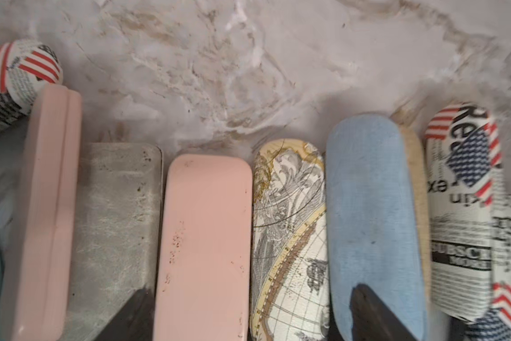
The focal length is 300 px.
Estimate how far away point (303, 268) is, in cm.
22.5
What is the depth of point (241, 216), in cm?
23.8
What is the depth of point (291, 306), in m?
0.220
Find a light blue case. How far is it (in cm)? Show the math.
Pixel: (373, 241)
Endpoints: (327, 234), (415, 225)
Apparent size = √((415 - 327)² + (234 - 225)²) = 88 px
Physical size ≈ 6.0 cm
Depth = focal length · physical size / apparent size = 300 · 6.0 / 88 = 20.5 cm
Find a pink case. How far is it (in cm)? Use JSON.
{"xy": [33, 301], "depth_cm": 18.2}
